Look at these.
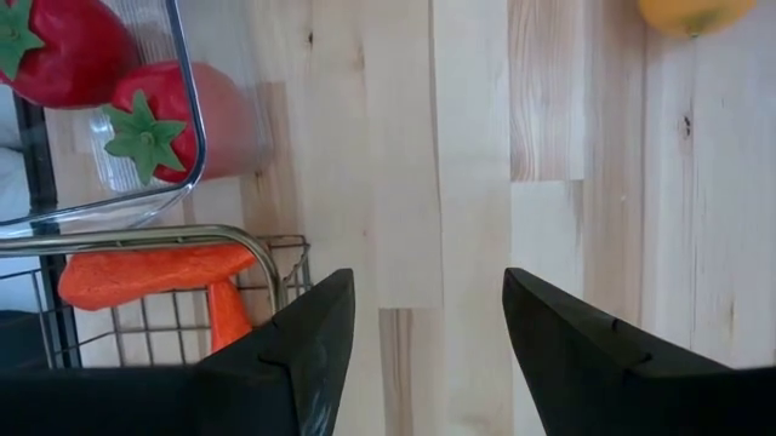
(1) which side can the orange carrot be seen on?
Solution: Left
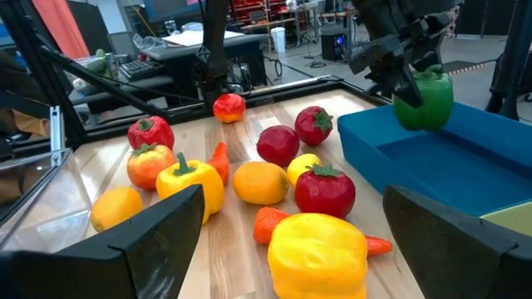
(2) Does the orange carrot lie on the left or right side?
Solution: Right
